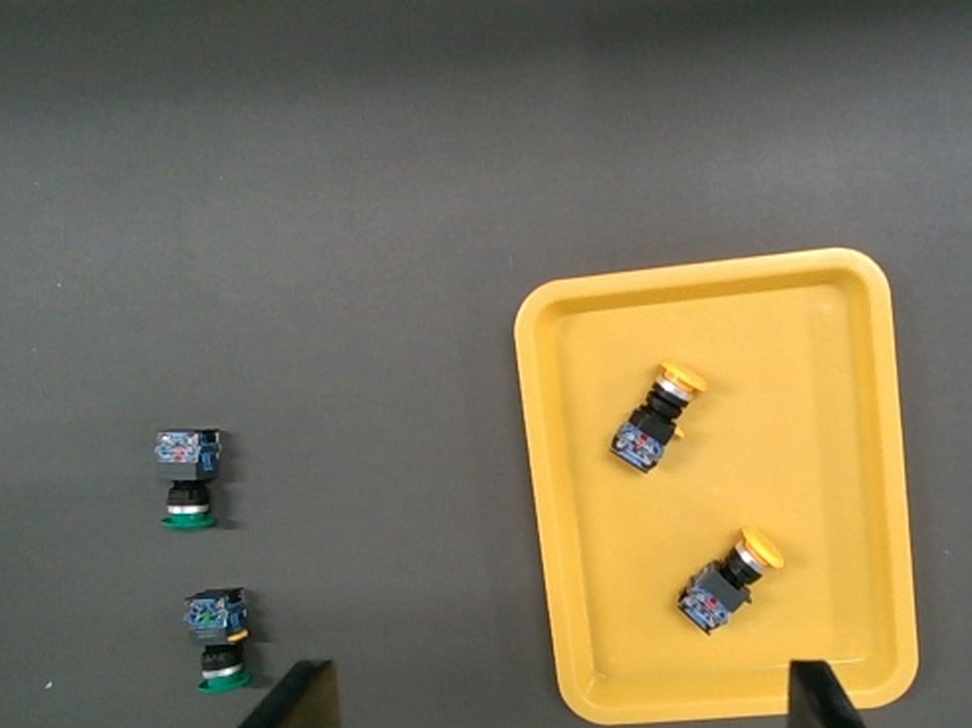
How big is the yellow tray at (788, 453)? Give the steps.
Physical size ≈ 33.3 cm
Edge pixels: (697, 265), (744, 715)
Size in the image = √((744 − 697)² + (715 − 265)²) = 452 px
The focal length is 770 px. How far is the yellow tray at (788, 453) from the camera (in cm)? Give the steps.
Distance from the camera = focal length × physical size ÷ size in the image = 770 × 33.3 ÷ 452 = 56.7 cm
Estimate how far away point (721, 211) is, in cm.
56.1
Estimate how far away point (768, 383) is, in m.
0.569
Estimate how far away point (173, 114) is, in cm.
59.4
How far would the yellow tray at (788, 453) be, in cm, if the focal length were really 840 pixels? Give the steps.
Distance from the camera = focal length × physical size ÷ size in the image = 840 × 33.3 ÷ 452 = 61.9 cm
